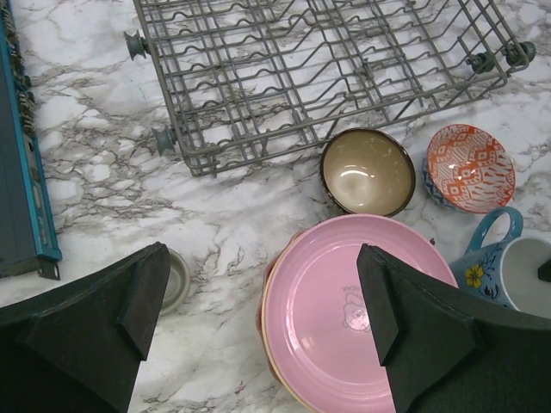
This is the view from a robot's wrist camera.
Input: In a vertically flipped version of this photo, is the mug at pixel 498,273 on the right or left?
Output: Right
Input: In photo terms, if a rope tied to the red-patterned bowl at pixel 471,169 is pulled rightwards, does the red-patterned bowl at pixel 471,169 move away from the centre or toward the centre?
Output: Away from the centre
